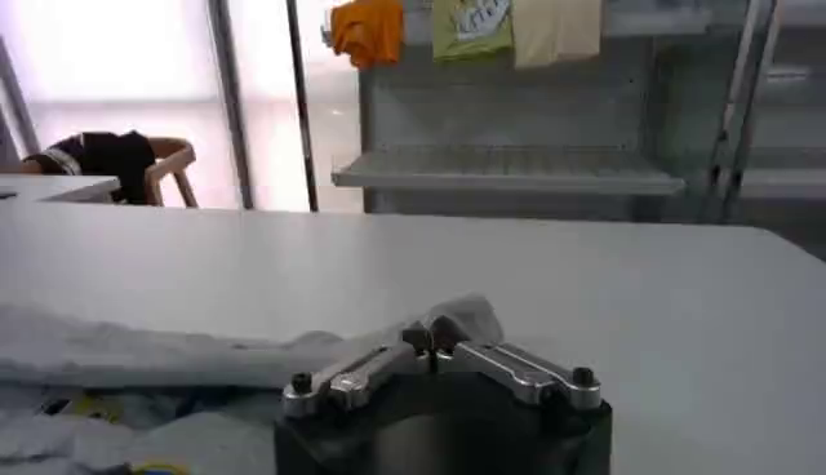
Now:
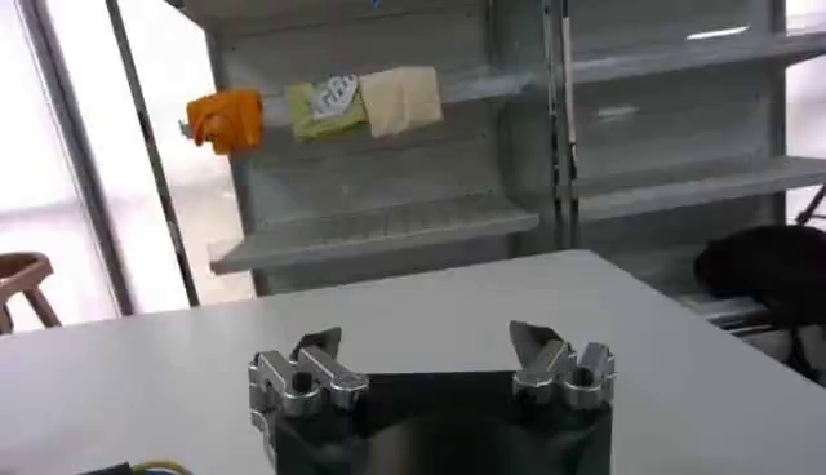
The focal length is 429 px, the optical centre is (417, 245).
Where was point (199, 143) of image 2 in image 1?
[337, 53]
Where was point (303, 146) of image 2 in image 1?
[439, 68]
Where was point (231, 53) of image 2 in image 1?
out of view
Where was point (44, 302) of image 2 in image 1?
[187, 185]
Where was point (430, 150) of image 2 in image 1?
[568, 90]
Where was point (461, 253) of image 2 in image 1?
[578, 208]
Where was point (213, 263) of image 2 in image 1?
[334, 175]
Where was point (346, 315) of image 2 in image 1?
[479, 251]
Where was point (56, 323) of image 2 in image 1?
[194, 204]
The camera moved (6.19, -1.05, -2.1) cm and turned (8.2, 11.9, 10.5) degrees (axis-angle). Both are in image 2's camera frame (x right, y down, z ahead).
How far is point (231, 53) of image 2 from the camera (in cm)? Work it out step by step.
In image 1: out of view, so can't triangulate
Depth ≈ 141.6 cm
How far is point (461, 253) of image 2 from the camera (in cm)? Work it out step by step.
In image 1: (578, 208)
Lens distortion: small
Without the rotation = (578, 208) rotated by (-8.2, -11.9, -10.5) degrees = (479, 251)
Disparity in x = 479 − 461 = 18 px
Pixels from centre = 479 − 417 = 62 px
Depth = (focal length × move right − pixels from centre × move ahead) / disparity = (429 × 6.19 − 62 × (-2.1)) / 18 = (2655.51 − (-130.2)) / 18 = 2785.71 / 18 = 154.8 cm
